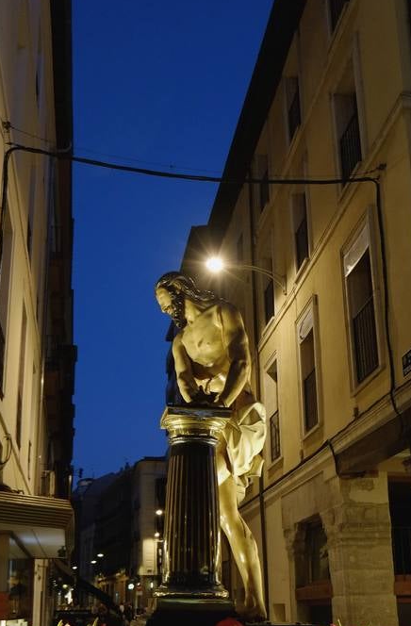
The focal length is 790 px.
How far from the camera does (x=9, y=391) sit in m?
13.1

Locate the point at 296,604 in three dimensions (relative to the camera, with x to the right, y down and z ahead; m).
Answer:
(1.80, 5.77, 15.54)

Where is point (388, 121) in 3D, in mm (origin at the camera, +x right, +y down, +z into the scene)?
(2620, -2738, 11412)

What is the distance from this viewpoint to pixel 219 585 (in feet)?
17.2

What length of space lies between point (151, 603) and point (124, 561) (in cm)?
7339

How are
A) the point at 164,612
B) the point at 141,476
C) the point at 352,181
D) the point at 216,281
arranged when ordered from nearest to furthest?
the point at 164,612 → the point at 352,181 → the point at 216,281 → the point at 141,476

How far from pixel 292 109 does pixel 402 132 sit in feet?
24.8

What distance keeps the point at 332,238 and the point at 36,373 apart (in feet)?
28.1

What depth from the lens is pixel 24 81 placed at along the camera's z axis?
13.3 meters

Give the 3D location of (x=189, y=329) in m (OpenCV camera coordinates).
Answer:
(-0.13, 0.13, 6.45)

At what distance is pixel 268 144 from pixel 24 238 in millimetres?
8467

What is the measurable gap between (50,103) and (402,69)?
11213mm

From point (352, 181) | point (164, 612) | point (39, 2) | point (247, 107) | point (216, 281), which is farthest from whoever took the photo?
point (216, 281)

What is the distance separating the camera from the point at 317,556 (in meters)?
15.8

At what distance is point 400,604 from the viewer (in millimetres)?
13302

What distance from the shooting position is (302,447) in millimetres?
15861

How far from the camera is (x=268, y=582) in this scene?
1769 centimetres

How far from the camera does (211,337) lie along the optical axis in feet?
21.0

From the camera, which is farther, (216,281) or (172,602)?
(216,281)

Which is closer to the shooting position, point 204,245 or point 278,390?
point 278,390

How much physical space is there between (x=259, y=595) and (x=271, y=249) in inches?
577

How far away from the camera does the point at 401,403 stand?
1032 centimetres

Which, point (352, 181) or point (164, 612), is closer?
point (164, 612)
